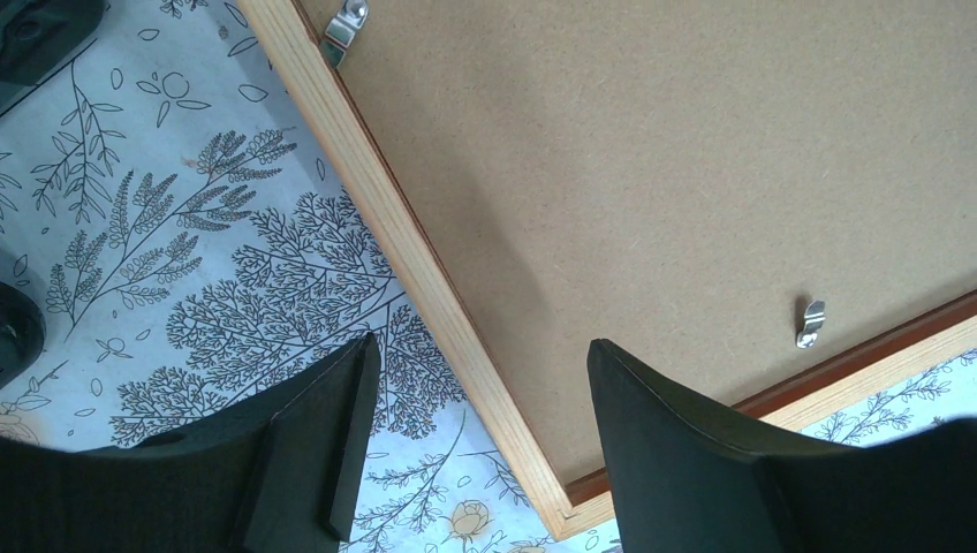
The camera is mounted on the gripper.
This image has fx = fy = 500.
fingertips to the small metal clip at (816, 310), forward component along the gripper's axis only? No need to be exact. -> 0.03 m
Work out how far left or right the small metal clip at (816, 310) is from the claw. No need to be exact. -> 0.13 m to the right
